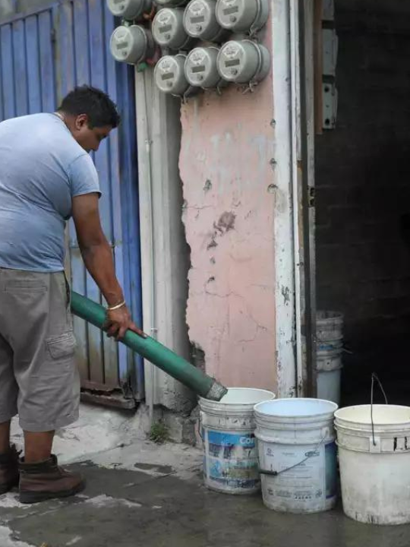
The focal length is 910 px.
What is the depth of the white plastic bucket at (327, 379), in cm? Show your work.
Opposite edges: (329, 351), (328, 400)
Physical span ≈ 25.1 cm
Span in the image = √((329 - 328)² + (400 - 351)²) = 49 px
Depth = focal length · physical span / span in the image = 910 · 25.1 / 49 = 466.1 cm
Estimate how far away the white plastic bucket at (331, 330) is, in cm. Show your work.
Opposite edges: (329, 310), (329, 349)
Physical span ≈ 20.2 cm
Span in the image = 349 - 310 = 39 px
Depth = focal length · physical span / span in the image = 910 · 20.2 / 39 = 471.3 cm
